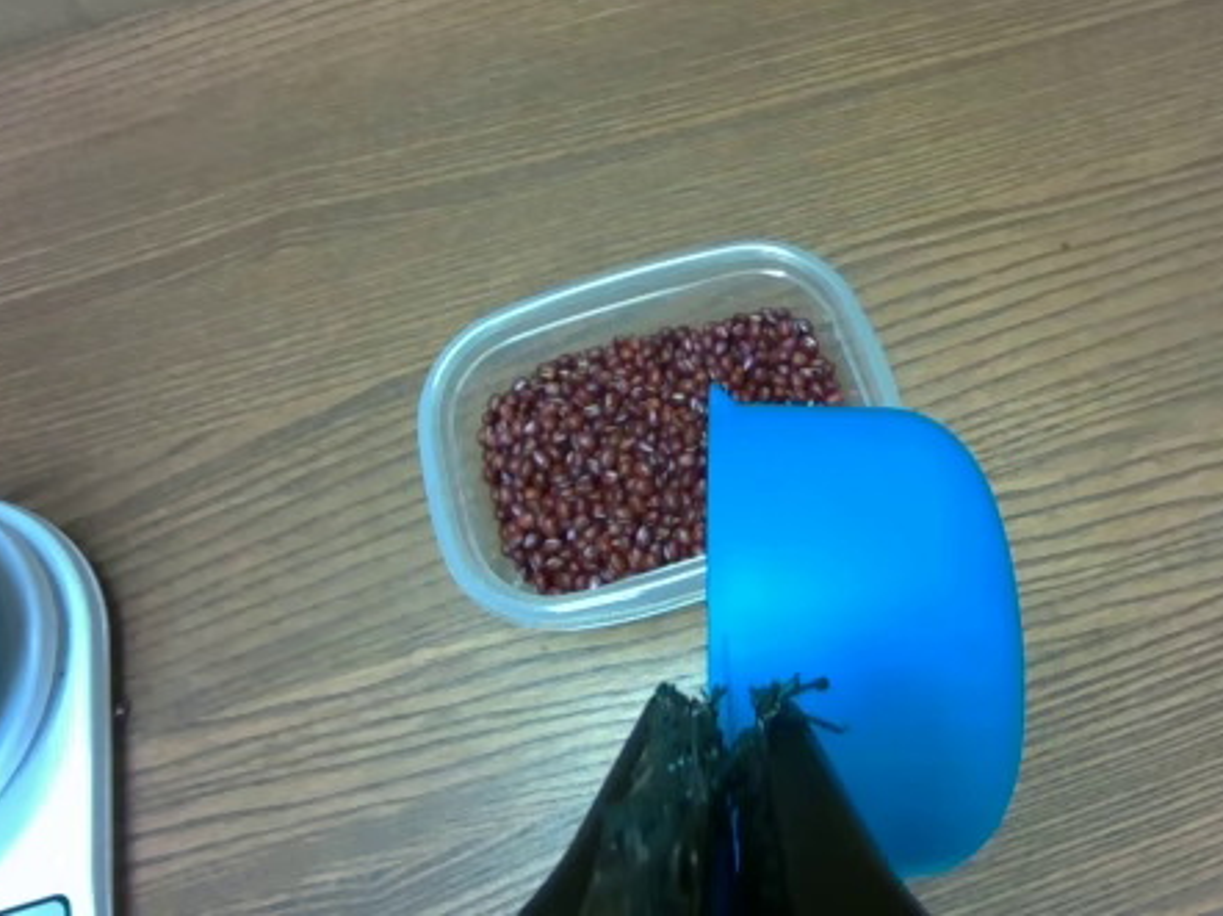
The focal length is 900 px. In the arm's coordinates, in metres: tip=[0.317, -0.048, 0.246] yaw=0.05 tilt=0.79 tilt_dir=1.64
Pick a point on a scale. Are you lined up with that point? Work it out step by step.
Scale: at (9, 856)
Spot straight below the gripper: (760, 746)
Error right in the image ≈ -0.257 m
Error up in the image ≈ -0.039 m
Image right, in the arm's axes = (cos(yaw), sin(yaw)) = (cos(0.05), sin(0.05)) = (0.999, 0.050)
Image up, in the arm's axes = (-sin(yaw), cos(yaw)) = (-0.050, 0.999)
Move = error right × image right + error up × image up = -0.257 × (0.999, 0.050) + (-0.039) × (-0.050, 0.999) = (-0.255, -0.052) m
Target = tip + move = (0.317, -0.048) + (-0.255, -0.052) = (0.062, -0.100) m
Length of the move = √((-0.255)² + (-0.052)²) = 0.260 m
Lined up (within 0.02 m)? 0.260 ≥ 0.02, so no
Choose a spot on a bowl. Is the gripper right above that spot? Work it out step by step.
Bowl: at (690, 289)
Spot straight below the gripper: (760, 746)
Error right in the image ≈ -0.026 m
Error up in the image ≈ 0.158 m
Image right, in the arm's axes = (cos(yaw), sin(yaw)) = (cos(0.05), sin(0.05)) = (0.999, 0.050)
Image up, in the arm's axes = (-sin(yaw), cos(yaw)) = (-0.050, 0.999)
Move = error right × image right + error up × image up = -0.026 × (0.999, 0.050) + 0.158 × (-0.050, 0.999) = (-0.034, 0.157) m
Target = tip + move = (0.317, -0.048) + (-0.034, 0.157) = (0.283, 0.109) m
Length of the move = √((-0.034)² + 0.157²) = 0.161 m
Lined up (within 0.02 m)? 0.161 ≥ 0.02, so no
